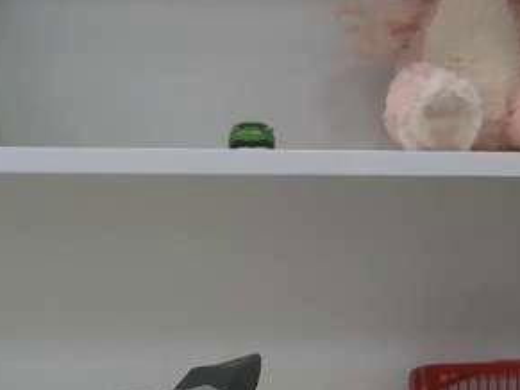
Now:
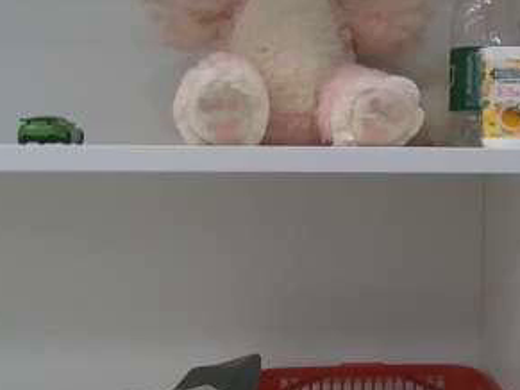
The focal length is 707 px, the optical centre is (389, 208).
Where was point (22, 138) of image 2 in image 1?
[233, 143]
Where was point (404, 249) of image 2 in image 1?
out of view
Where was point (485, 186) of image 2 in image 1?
out of view
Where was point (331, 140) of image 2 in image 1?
out of view
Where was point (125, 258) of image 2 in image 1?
[293, 258]
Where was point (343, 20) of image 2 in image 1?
out of view
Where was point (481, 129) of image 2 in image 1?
out of view
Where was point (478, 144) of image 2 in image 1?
out of view
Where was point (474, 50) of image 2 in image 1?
out of view
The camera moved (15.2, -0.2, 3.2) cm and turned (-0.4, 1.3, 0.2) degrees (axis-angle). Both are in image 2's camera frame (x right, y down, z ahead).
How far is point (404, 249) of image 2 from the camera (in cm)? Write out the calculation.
Match in image 1: out of view, so can't triangulate
Estimated depth ~ 75.1 cm
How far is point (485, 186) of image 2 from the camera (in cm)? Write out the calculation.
Match in image 1: out of view, so can't triangulate
Estimated depth ~ 75.2 cm
